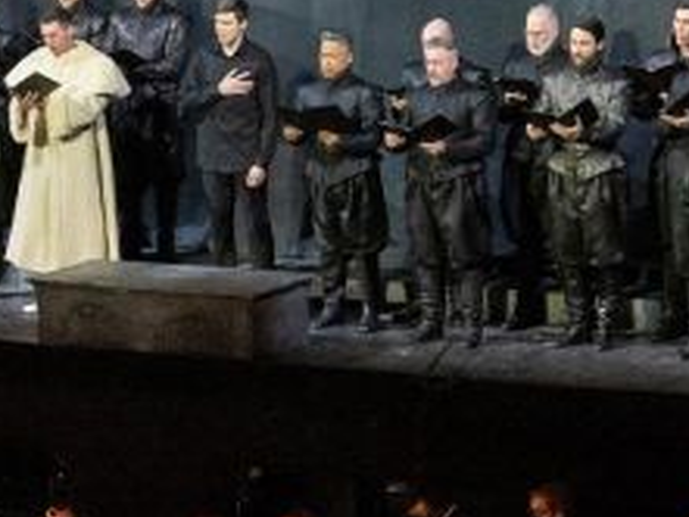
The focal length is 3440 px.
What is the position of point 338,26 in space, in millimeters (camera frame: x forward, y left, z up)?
(17525, 32, 1182)

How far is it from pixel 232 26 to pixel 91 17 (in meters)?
0.98

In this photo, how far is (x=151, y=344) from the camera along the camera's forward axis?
48.1 ft

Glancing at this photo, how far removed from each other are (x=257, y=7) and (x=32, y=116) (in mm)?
2143

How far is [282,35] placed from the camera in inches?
693

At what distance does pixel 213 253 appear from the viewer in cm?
1611

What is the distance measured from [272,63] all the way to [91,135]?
0.90 m

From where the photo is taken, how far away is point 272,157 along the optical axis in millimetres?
15982

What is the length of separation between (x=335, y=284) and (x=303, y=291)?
2.02 feet

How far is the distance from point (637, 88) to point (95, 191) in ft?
9.39

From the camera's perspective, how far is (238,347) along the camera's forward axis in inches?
569

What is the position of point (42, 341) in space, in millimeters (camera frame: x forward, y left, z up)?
(14954, 1313, -359)

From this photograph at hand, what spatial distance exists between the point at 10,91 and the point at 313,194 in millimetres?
1614

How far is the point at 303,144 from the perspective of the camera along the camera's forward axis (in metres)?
15.6

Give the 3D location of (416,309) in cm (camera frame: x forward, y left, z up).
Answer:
(1561, -32, -23)

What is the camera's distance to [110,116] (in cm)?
1617

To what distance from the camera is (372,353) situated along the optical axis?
1475cm

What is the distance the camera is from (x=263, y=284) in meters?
14.6
